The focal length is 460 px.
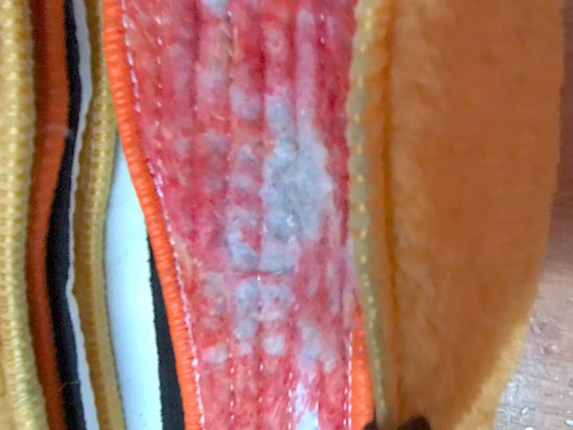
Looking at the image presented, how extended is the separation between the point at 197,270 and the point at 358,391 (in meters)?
0.050

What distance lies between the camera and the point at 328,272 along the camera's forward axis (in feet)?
0.371

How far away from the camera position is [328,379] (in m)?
0.121

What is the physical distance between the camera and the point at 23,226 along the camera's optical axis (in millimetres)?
142

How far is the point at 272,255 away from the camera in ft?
0.397

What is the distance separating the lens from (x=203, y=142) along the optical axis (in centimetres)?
12.1

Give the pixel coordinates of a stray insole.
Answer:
(464, 100)

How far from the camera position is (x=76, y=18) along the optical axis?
13.9 cm

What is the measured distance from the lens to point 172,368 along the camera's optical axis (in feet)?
0.474

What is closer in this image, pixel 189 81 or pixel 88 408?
pixel 189 81

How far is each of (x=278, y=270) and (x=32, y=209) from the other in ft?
0.235

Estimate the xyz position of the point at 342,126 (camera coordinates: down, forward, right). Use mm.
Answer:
(-18, 101, 13)

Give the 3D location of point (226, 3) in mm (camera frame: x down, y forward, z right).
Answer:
(-47, 114, -13)

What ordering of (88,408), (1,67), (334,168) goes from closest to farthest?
(334,168), (1,67), (88,408)

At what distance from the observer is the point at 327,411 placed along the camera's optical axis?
12.4cm

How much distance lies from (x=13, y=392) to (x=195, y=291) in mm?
63

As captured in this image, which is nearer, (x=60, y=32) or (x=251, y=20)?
(x=251, y=20)

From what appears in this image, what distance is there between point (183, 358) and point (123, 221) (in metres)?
0.052
